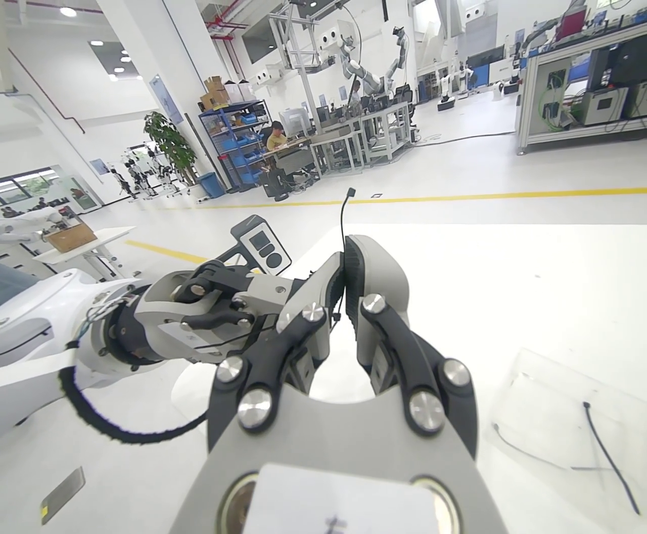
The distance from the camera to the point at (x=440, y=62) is 17 feet.
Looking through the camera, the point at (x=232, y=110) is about 14 feet away.
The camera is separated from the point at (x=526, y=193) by 6 feet.
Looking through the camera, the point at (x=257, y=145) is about 15 feet away.
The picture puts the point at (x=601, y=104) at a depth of 7 feet.
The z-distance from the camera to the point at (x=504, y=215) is 6 feet.
